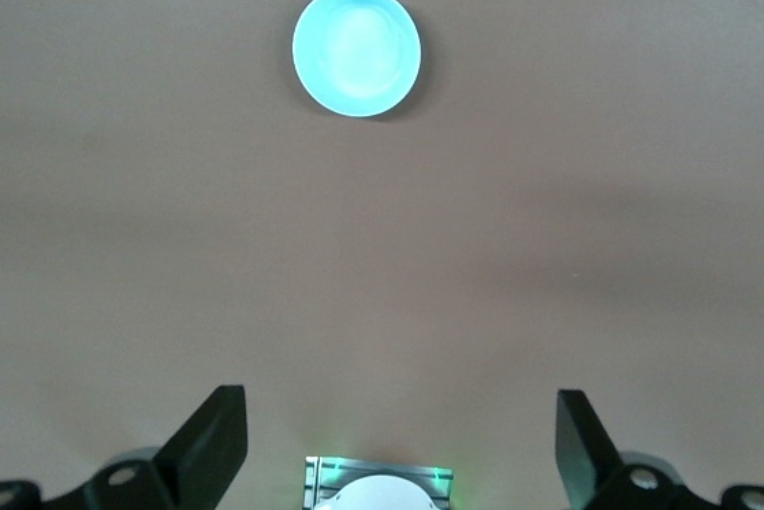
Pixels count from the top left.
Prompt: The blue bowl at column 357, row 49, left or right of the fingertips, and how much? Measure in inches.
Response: 2.7 in left

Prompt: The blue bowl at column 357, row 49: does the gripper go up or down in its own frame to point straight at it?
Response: up

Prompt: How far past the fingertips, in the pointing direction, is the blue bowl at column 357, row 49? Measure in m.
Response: 0.391 m

